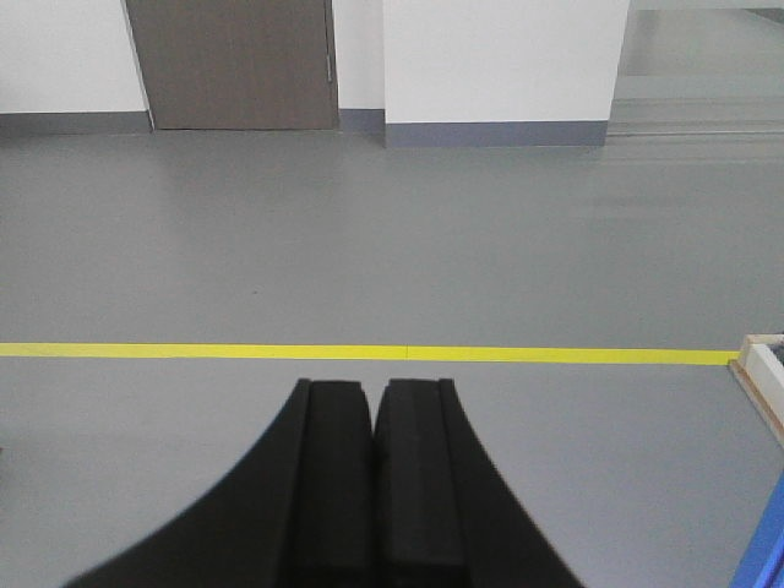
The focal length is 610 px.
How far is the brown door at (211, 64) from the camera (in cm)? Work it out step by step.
True span ≈ 90.5 cm
Endpoints: (140, 64), (335, 64)
Apparent span = 335 - 140 = 195 px
Distance from the camera = focal length * true span / apparent span = 610 * 90.5 / 195 = 283.1 cm
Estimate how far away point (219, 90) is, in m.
2.869
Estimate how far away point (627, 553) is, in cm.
102.8
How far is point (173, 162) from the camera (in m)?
2.650
